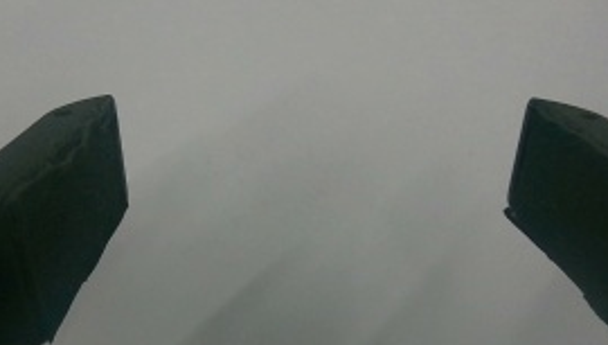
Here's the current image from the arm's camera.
Query: how far away is the spot at pixel x=246, y=273 from the camera in this shot
In mm, please. Just the number.
Result: 133
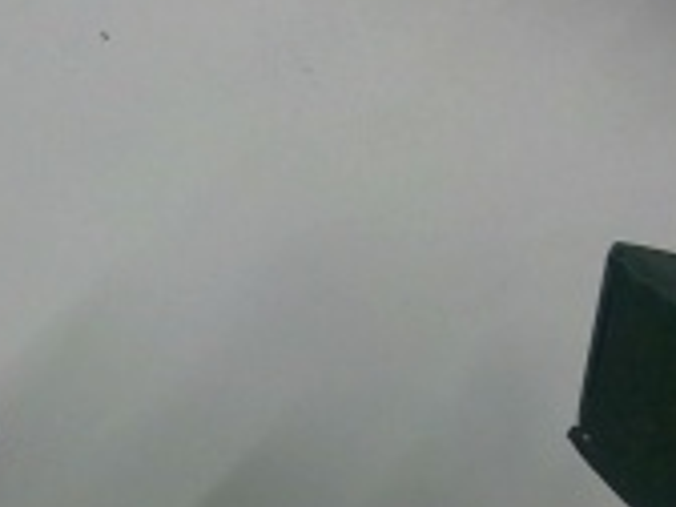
Query: how far away is the spot at pixel x=380, y=183 from the camera in this shot
In mm, please. Just the number.
Result: 162
